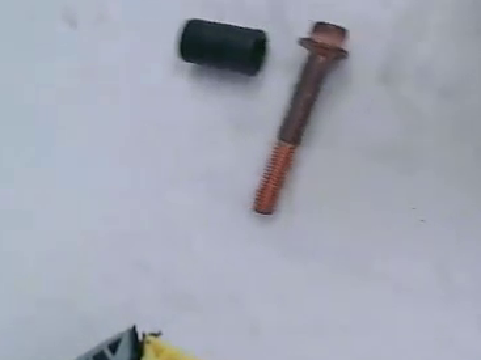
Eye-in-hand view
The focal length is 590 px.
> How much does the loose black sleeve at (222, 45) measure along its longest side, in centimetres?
About 3.7 centimetres.
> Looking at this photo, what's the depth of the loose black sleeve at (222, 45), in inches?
About 9.5 inches.
